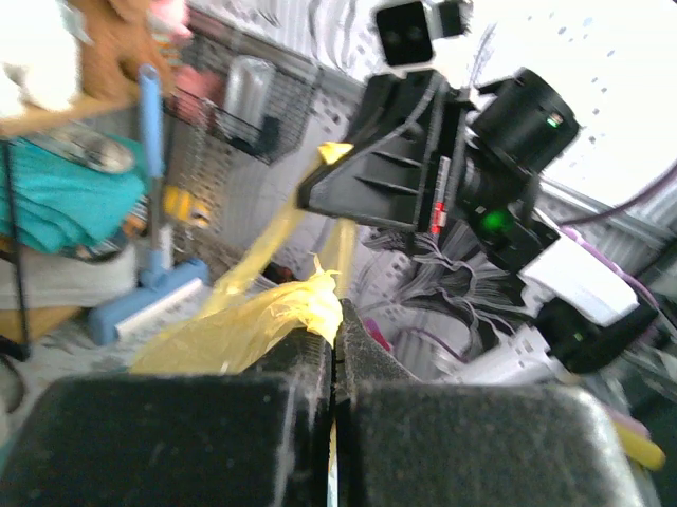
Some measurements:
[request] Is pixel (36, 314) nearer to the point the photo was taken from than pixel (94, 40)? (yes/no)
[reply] No.
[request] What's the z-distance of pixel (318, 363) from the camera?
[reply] 8.5cm.
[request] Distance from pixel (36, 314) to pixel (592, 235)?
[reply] 93.7cm.
